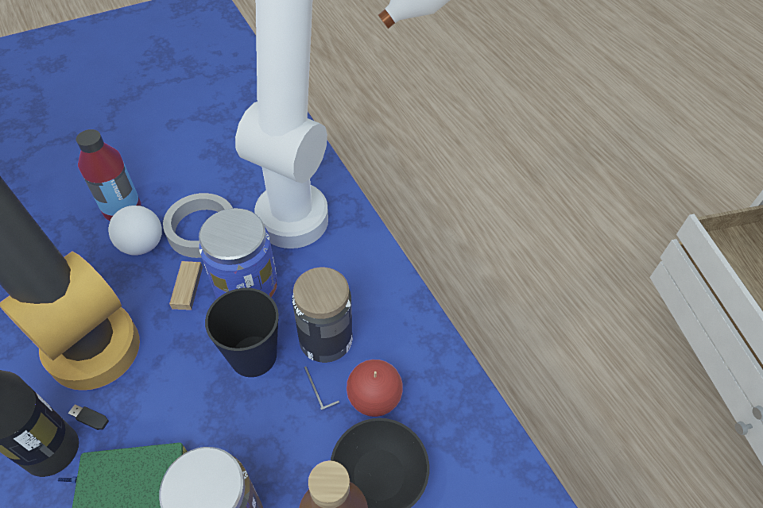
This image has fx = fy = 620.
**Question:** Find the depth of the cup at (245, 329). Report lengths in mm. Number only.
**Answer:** 764

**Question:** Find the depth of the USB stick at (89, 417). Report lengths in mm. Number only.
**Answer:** 708

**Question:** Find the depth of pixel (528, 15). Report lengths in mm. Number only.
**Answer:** 2388

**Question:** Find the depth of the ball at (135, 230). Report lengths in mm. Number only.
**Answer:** 804

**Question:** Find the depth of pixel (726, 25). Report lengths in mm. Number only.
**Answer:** 2383

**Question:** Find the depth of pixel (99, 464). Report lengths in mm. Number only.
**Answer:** 653

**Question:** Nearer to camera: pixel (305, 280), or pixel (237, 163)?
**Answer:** pixel (305, 280)

